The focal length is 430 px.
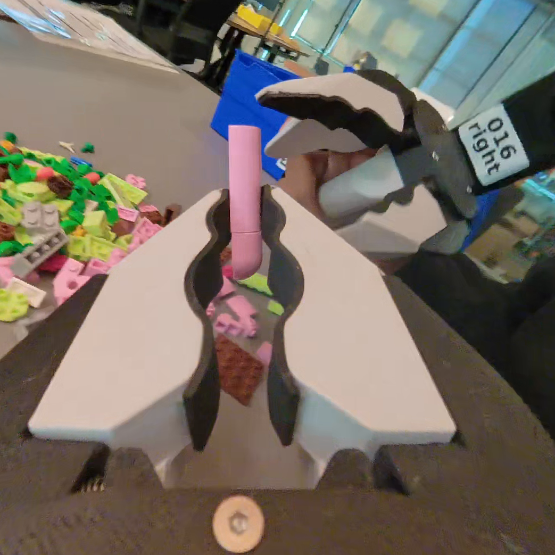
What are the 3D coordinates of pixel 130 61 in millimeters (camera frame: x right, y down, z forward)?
(-223, -324, 591)

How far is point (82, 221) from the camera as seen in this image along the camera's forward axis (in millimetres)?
230

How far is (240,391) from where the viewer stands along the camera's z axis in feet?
0.734

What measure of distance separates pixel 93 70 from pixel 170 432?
0.532 metres

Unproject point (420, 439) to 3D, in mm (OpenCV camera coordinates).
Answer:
(20, 23, 69)

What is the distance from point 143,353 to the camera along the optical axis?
76 mm

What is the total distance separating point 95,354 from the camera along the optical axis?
7.5 centimetres

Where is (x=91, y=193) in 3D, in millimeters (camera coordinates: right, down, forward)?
(-130, -59, 281)

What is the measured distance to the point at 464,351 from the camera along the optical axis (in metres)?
0.082

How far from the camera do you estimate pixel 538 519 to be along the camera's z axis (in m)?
0.061

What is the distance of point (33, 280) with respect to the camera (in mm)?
198

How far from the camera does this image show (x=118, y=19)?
2.053 m

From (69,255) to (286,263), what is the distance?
6.44 inches

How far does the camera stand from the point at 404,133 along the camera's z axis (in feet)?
0.740
